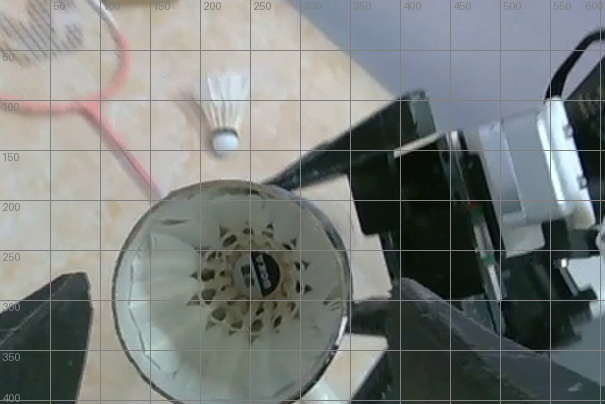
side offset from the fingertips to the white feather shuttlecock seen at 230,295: Left 0.1 centimeters
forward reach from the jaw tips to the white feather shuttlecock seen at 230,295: 3.0 centimeters
